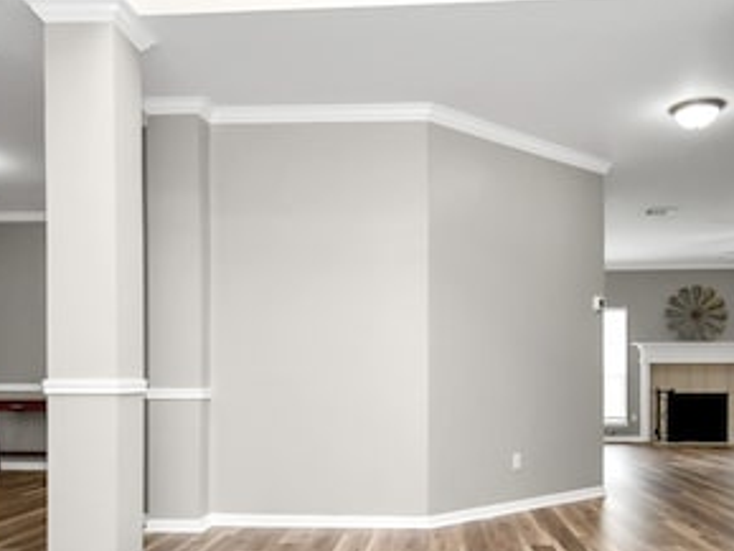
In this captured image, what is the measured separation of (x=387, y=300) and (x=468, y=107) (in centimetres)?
125

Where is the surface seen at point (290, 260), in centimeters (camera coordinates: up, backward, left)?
(7, -466, 45)

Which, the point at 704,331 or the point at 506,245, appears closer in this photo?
the point at 506,245

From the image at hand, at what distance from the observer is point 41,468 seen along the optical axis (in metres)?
7.33

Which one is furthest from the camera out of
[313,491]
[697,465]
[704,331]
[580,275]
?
[704,331]

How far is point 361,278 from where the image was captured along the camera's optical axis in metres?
4.63

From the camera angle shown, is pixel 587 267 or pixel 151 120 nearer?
pixel 151 120

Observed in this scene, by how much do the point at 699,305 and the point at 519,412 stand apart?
6.81m

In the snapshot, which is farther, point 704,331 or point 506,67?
point 704,331

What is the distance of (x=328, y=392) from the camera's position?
4.54m

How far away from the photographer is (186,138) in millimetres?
4574

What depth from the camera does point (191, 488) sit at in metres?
4.31

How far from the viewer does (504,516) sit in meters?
4.77

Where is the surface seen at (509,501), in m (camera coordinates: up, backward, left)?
(-1.48, -4.90, -0.93)

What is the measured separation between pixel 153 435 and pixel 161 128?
69.4 inches

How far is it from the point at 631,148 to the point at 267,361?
118 inches

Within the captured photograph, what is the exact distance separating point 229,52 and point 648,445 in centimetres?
847

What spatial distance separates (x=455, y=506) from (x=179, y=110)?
2834mm

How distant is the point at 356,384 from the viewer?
454 cm

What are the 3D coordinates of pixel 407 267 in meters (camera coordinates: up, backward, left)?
(0.03, -4.62, -0.24)

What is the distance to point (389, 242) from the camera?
4.65 meters

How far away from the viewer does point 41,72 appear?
4.33 metres

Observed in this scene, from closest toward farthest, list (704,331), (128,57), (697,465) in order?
(128,57)
(697,465)
(704,331)
